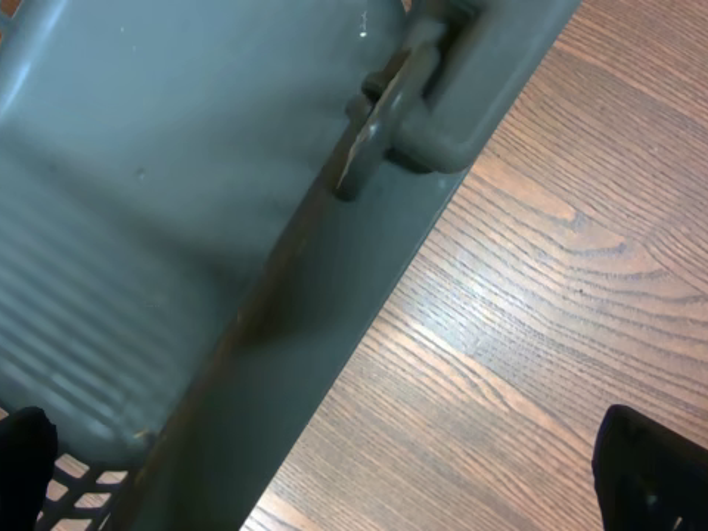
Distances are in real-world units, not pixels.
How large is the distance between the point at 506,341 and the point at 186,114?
10.41 inches

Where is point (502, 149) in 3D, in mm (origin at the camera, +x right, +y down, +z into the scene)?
(99, -78, 334)

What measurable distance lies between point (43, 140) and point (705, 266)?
451mm

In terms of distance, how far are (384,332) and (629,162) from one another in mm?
198

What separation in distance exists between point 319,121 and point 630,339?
25.4cm

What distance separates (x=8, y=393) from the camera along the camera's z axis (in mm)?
313

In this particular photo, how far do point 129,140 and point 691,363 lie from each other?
404 mm

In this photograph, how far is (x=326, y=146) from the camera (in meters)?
0.31

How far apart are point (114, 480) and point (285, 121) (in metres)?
0.27

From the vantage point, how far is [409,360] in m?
0.34

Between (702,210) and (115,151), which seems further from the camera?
(702,210)

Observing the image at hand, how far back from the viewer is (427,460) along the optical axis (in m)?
0.34

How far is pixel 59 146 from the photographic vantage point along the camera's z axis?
1.003 ft

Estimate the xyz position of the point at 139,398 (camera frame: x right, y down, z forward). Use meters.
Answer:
(-0.150, 0.093, 0.320)

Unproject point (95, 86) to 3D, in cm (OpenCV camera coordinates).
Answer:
(-17.3, -12.0, 30.4)

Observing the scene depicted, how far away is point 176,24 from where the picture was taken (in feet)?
1.00

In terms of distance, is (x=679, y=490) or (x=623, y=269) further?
(x=623, y=269)

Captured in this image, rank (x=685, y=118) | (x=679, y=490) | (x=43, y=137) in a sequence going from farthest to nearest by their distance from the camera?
(x=685, y=118) → (x=43, y=137) → (x=679, y=490)

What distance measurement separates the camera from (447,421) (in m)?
0.34

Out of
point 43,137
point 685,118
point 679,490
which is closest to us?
point 679,490

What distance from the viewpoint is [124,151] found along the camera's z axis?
0.31m

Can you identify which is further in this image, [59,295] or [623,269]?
[623,269]

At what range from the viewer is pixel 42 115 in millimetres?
304
